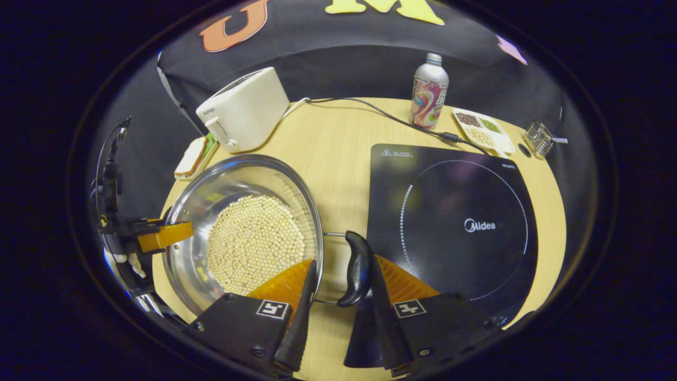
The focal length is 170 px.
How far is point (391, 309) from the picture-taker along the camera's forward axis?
0.068m

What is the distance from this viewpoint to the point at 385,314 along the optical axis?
2.62 inches

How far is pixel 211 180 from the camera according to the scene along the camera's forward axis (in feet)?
0.684

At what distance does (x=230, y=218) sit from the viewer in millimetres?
228

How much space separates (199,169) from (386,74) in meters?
0.629

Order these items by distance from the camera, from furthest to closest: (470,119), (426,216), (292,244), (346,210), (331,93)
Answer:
(331,93), (470,119), (346,210), (292,244), (426,216)

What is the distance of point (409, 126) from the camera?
0.326 metres

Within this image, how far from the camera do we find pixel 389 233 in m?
0.177

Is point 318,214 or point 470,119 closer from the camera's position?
point 318,214

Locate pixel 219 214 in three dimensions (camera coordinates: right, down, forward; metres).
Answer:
(-0.197, 0.036, 0.230)

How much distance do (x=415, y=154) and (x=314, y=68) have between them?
1.582ft

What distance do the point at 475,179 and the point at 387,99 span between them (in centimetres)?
36.2

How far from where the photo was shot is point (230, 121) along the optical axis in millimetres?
254

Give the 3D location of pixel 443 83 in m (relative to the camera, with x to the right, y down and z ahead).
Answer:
(0.186, -0.226, 0.201)

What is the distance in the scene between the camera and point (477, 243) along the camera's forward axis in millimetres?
142

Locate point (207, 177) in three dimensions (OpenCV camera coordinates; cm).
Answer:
(-20.2, -3.0, 20.3)

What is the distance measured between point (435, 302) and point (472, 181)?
0.197 meters

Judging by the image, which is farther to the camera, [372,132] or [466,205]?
[372,132]

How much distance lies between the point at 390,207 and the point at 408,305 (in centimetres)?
13.7

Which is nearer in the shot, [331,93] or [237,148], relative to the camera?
[237,148]

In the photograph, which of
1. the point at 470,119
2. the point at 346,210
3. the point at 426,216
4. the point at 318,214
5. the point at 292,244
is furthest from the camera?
the point at 470,119

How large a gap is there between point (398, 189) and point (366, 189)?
0.062 m

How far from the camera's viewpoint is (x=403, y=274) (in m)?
0.107
